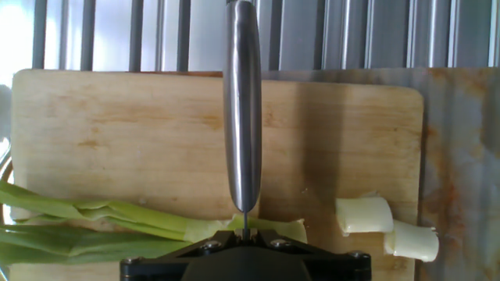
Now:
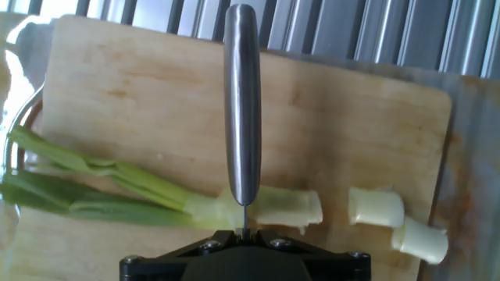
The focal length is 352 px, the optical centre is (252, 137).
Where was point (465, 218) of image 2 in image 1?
[452, 208]
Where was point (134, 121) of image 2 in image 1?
[109, 168]
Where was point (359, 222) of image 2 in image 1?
[350, 232]
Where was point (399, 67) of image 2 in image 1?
[367, 70]
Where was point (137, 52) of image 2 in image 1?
[101, 98]
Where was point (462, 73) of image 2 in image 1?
[430, 66]
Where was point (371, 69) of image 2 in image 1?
[339, 78]
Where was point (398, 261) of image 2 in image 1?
[394, 264]
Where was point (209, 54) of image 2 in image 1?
[176, 87]
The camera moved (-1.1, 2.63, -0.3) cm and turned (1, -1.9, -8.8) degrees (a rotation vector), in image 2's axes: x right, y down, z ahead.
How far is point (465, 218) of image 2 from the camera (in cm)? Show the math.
Match in image 1: (452, 208)
Lens distortion: small
Corrected for the turn = (452, 208) rotated by (-1, 1.9, 8.8) degrees = (455, 247)
Shift in y = 247 − 218 = 29 px
Pixels from centre = 247 − 137 = 110 px
Depth = (focal length × move down − pixels from centre × move ahead) ÷ shift = (352 × 2.63 − 110 × (-0.3)) ÷ 29 = (925.76 − (-33)) ÷ 29 = 958.76 ÷ 29 = 33.1 cm
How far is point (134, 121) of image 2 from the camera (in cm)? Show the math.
Match in image 1: (109, 168)
Lens distortion: small
Corrected for the turn = (109, 168) rotated by (-1, 1.9, 8.8) degrees = (119, 153)
Shift in y = 153 − 121 = 32 px
Pixels from centre = 153 − 137 = 16 px
Depth = (focal length × move down − pixels from centre × move ahead) ÷ shift = (352 × 2.63 − 16 × (-0.3)) ÷ 32 = (925.76 − (-4.8)) ÷ 32 = 930.56 ÷ 32 = 29.1 cm
